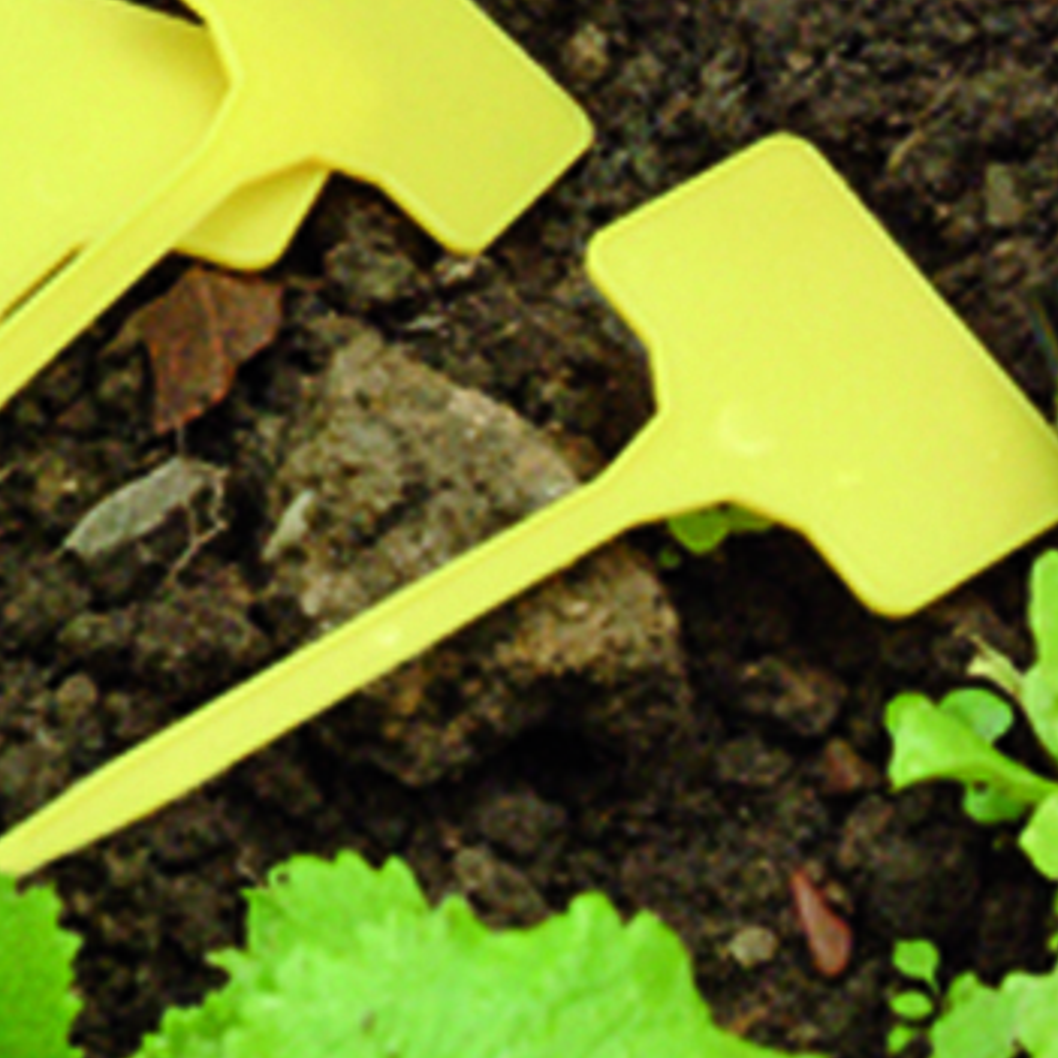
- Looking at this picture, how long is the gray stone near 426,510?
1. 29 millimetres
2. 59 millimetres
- 2
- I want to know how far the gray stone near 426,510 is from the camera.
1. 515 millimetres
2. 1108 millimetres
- 1
